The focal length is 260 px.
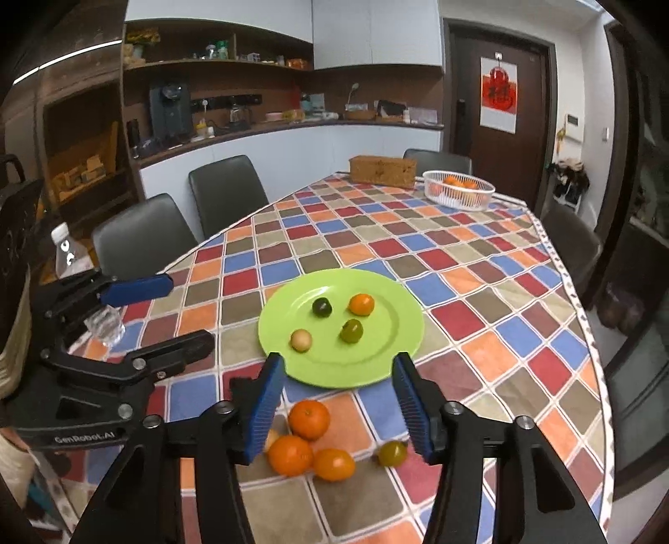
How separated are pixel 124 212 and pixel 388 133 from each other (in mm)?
1759

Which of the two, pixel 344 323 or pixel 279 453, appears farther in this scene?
pixel 344 323

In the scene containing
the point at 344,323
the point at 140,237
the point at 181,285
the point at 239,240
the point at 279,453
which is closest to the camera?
the point at 279,453

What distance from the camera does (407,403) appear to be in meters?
0.10

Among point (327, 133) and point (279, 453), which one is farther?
point (327, 133)

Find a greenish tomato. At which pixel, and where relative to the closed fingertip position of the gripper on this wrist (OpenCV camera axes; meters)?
(392, 453), offset (0.046, 0.108, 0.061)

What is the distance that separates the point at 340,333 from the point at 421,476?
20.4cm

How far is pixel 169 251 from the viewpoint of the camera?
2.545 ft

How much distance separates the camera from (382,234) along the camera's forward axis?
22.55 inches

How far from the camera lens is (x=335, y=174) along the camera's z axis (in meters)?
1.10

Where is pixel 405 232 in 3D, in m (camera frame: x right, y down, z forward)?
(0.157, -0.132, 0.582)

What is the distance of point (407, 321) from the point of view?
0.33m

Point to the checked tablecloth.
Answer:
(481,268)

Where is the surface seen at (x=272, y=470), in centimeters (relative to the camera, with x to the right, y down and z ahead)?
(-6.2, 17.3, 19.6)

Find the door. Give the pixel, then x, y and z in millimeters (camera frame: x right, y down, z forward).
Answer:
(503, 157), at (1434, -1141, 1688)

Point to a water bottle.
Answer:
[69,255]

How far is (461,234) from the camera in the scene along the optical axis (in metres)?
0.58

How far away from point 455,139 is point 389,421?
2.33 metres

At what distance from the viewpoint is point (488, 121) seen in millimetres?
1566

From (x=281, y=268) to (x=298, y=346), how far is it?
0.21m

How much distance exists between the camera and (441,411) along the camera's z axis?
7.7cm

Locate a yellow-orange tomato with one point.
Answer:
[333,463]
